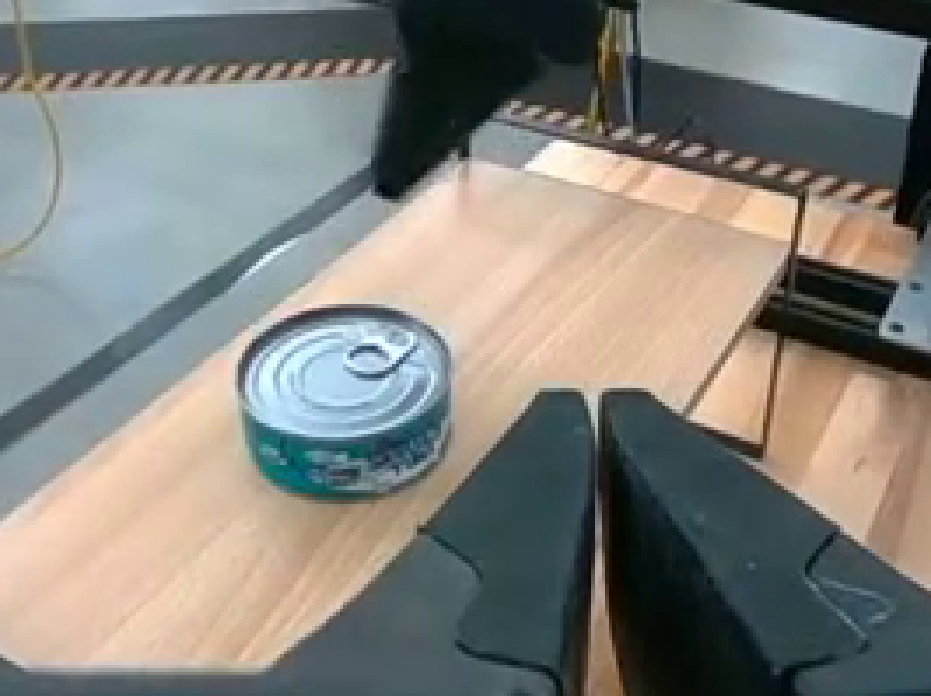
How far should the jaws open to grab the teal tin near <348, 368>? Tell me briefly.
The teal tin near <348, 368>: about 7.9 cm.
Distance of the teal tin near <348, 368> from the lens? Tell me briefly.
I'd estimate 45.0 cm.
